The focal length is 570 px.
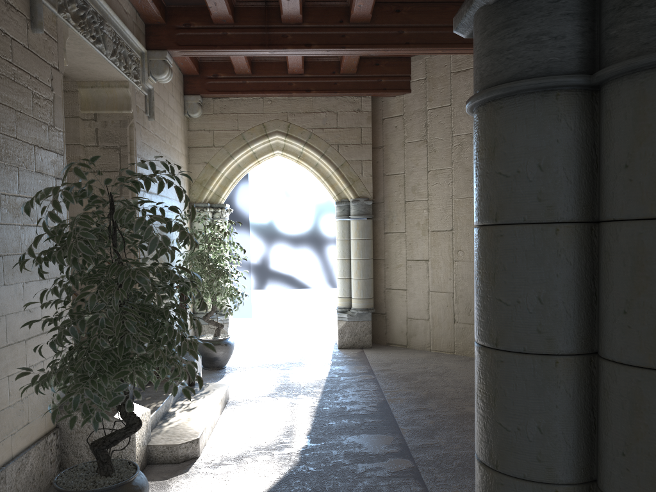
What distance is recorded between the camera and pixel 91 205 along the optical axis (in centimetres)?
224

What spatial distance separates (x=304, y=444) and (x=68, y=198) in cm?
215

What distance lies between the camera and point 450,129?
613 centimetres

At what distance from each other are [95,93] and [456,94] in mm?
3613

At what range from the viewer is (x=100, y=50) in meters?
3.75

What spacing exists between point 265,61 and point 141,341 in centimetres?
494

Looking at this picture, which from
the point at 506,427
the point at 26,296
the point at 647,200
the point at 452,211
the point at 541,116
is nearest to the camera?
the point at 647,200

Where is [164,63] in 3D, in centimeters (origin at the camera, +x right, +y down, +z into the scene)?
(-141, -180, 488)

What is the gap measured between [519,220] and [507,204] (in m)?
0.04

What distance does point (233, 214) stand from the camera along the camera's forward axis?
27.7ft

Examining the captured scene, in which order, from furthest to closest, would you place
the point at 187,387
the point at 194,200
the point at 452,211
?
the point at 194,200, the point at 452,211, the point at 187,387

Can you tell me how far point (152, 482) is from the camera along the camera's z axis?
3027 mm

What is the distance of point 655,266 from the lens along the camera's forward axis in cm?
87

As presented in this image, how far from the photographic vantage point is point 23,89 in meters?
2.75

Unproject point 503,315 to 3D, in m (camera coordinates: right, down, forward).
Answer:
(0.32, 0.08, 1.04)

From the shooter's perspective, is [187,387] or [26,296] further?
[26,296]

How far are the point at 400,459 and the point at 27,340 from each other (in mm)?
2085

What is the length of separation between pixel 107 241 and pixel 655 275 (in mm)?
1918

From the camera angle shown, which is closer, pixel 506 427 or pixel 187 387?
pixel 506 427

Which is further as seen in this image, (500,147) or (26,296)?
(26,296)

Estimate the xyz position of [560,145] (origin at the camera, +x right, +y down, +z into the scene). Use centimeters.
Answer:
(40, -22, 98)

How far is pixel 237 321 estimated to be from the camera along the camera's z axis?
30.3 ft

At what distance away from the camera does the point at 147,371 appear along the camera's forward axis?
7.82 ft
